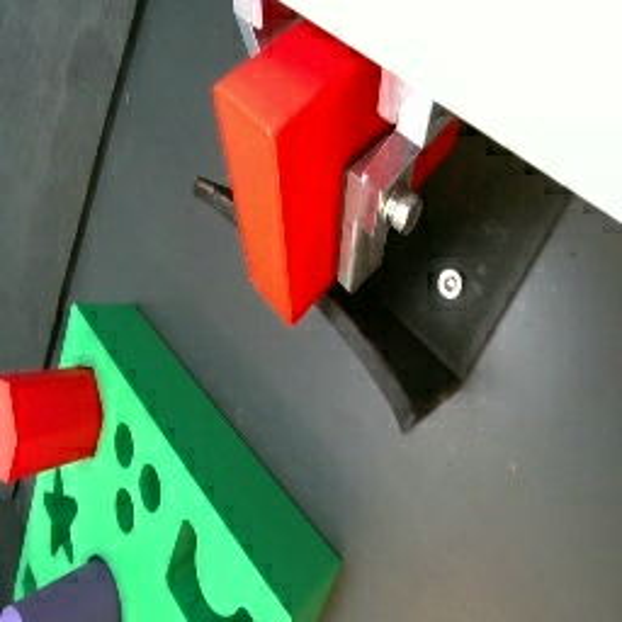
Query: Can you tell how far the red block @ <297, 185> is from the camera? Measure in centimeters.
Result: 10.7 centimeters.
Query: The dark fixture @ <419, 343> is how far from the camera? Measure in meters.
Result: 0.175 meters.
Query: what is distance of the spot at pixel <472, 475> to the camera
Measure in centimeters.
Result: 17.5 centimeters.
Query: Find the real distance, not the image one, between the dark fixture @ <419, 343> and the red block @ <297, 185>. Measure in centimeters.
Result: 9.5 centimeters.
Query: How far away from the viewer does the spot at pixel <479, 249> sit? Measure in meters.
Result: 0.167 meters.
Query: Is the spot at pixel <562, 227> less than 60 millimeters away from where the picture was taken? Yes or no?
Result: No.
